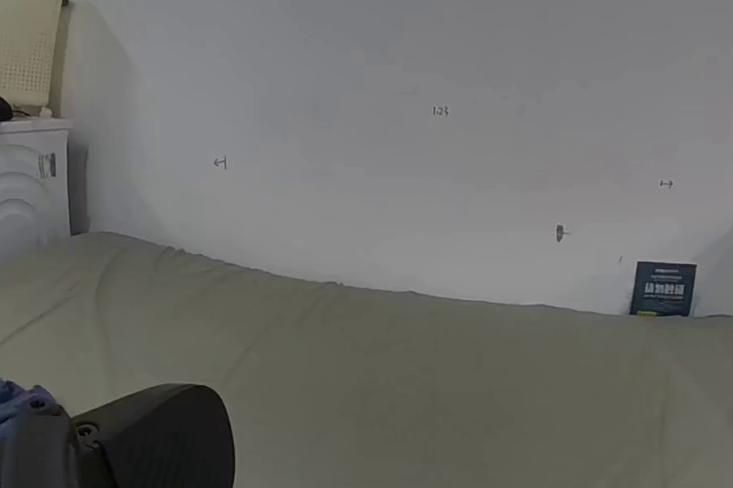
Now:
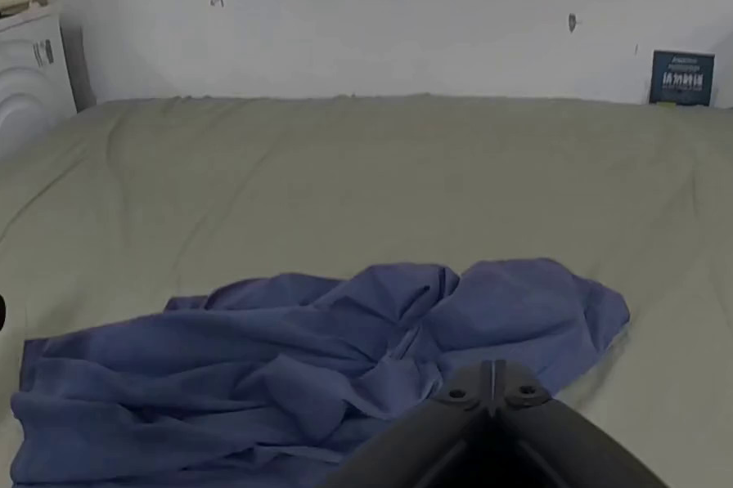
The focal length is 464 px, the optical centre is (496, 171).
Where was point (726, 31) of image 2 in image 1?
[709, 240]
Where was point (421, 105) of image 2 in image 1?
[406, 307]
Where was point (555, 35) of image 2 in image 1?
[539, 243]
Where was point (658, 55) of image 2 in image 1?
[642, 266]
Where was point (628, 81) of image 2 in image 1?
[611, 291]
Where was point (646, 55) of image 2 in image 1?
[630, 265]
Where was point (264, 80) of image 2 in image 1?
[256, 249]
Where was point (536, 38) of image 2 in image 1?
[523, 246]
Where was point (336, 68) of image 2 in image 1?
[327, 251]
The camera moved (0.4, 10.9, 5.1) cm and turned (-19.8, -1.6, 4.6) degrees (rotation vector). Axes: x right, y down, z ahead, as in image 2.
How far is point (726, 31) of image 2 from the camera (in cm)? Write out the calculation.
Same point in image 1: (709, 240)
Lens distortion: too large to triangulate
Depth ≈ 112.3 cm
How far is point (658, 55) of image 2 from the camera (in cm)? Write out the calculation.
Same point in image 1: (642, 266)
Lens distortion: too large to triangulate
Depth ≈ 116.4 cm
